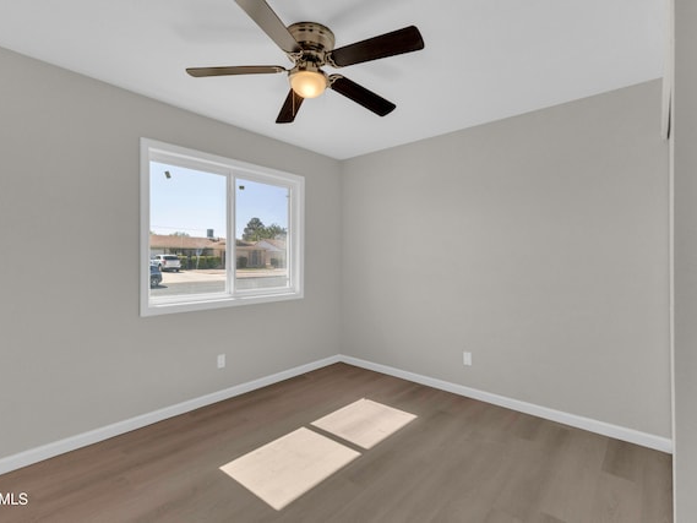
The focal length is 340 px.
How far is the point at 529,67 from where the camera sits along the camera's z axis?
2.31m

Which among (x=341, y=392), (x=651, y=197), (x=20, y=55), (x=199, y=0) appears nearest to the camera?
(x=199, y=0)

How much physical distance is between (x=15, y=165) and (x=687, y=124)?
318 centimetres

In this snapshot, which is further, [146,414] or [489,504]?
[146,414]

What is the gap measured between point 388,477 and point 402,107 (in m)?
2.74

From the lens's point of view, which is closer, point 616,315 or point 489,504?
point 489,504

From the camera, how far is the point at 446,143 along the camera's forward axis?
11.4ft

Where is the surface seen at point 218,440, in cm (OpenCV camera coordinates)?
(-96, 131, 244)

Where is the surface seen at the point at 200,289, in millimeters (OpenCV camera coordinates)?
(-1386, 262, 3094)

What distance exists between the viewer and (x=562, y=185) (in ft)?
9.22

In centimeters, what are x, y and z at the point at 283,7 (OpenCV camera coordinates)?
(-34, -129, 172)

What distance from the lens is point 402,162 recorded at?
3809 mm

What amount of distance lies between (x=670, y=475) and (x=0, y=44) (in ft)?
15.9

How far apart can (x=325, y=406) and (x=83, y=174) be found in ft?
8.64

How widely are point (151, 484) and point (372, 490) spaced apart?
130cm

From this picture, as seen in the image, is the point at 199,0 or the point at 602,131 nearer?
the point at 199,0

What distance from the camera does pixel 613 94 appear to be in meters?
2.59

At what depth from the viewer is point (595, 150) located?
105 inches

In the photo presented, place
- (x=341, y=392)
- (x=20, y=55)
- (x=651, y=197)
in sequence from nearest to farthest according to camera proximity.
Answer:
(x=20, y=55)
(x=651, y=197)
(x=341, y=392)

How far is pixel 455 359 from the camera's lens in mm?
3409

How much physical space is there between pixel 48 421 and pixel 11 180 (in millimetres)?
1570

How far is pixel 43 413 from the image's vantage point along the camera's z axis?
2130 mm

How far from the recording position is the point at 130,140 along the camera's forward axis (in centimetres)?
253
